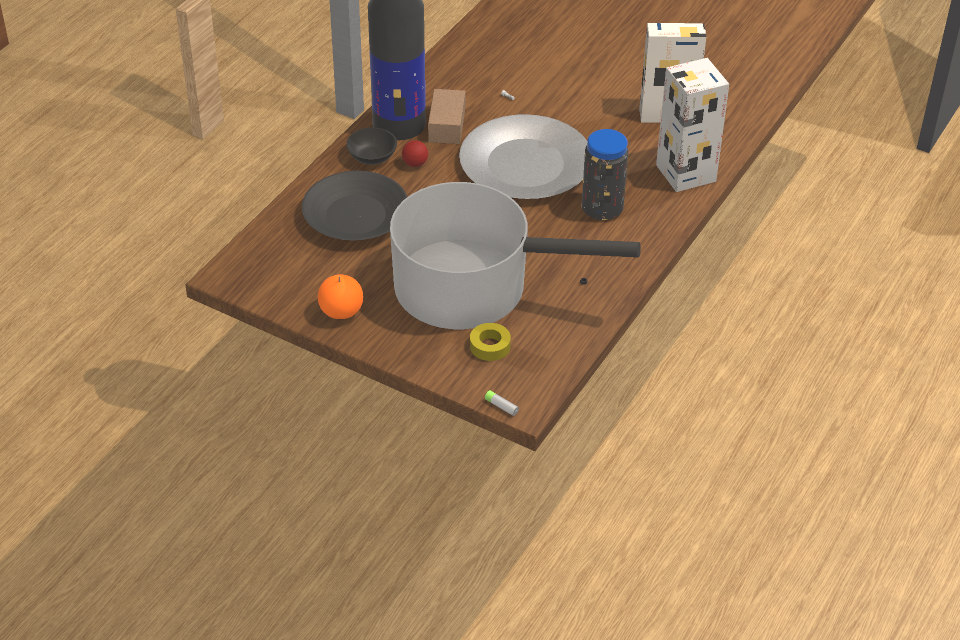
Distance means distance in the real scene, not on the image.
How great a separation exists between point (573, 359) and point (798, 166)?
1715mm

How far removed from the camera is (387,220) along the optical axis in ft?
8.881

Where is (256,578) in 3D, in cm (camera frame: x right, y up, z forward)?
(-40.9, -47.3, 319.5)

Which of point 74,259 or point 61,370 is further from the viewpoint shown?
point 74,259

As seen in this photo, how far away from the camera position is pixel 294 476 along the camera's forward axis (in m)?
3.370

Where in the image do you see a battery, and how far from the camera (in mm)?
[501, 403], 2426 mm

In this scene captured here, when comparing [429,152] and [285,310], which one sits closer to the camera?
[285,310]

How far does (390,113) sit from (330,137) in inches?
51.72

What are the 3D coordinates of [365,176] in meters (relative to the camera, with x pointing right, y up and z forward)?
(-0.181, 0.227, 2.762)

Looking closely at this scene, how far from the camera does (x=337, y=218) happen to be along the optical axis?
8.904ft

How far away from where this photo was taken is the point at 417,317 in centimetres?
255.9

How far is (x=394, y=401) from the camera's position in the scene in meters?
3.513

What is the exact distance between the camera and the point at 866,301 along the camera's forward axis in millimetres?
3734

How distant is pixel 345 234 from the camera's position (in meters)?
2.683

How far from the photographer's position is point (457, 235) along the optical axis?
105.28 inches

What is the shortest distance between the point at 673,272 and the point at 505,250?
120.2 cm

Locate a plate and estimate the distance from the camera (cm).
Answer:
[352,205], 273.6 cm

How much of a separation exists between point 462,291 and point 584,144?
0.460m
